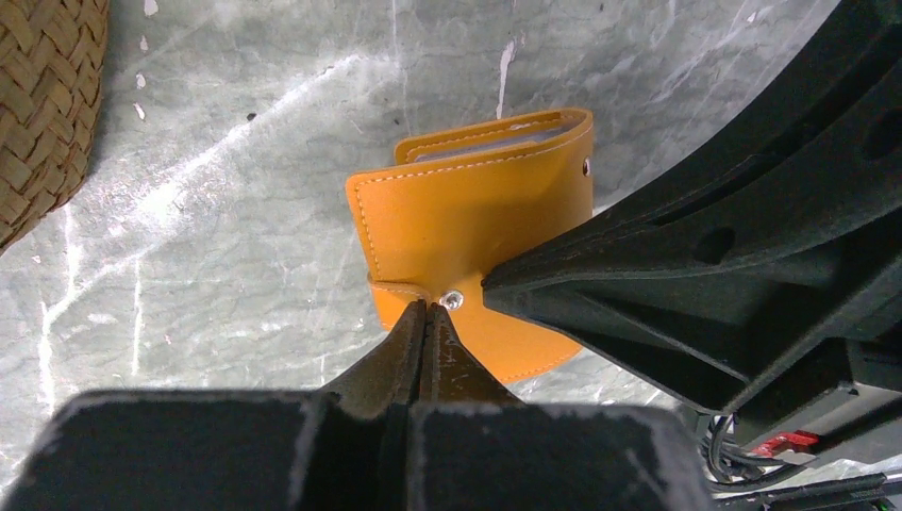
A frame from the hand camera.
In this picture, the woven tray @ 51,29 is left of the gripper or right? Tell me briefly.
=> I'm going with left.
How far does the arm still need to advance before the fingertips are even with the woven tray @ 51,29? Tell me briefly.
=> The woven tray @ 51,29 is 1.4 centimetres ahead.
